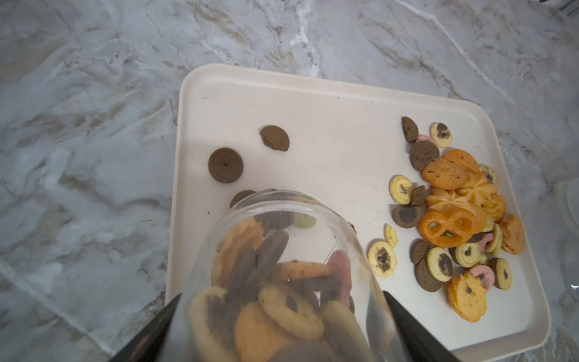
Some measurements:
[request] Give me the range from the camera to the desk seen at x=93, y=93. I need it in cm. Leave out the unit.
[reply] 16.8
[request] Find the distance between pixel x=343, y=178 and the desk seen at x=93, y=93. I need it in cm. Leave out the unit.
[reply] 23.0
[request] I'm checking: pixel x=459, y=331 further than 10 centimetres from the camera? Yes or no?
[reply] Yes
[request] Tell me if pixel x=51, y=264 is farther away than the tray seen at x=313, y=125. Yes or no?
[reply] No
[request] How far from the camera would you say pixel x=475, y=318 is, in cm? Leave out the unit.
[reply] 19.2
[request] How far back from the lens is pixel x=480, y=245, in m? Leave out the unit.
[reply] 0.219
